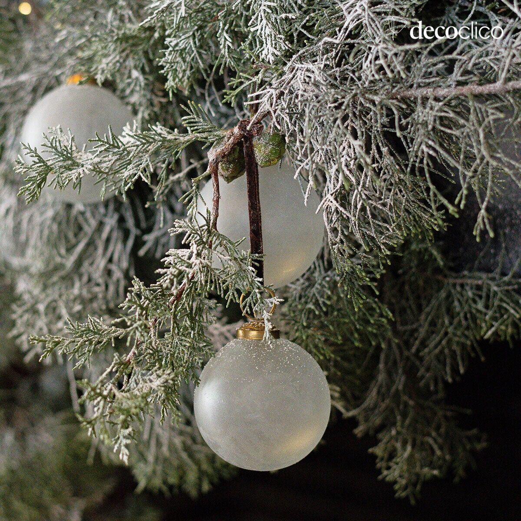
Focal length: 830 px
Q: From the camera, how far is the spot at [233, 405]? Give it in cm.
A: 47.0 cm
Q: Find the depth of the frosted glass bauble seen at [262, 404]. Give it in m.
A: 0.466 m
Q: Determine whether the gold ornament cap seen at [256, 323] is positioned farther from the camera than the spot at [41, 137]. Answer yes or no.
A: no
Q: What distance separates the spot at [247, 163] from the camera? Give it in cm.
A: 48.3 cm
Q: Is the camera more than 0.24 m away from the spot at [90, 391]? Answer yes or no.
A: yes
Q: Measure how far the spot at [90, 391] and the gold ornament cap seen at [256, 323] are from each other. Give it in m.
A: 0.111 m
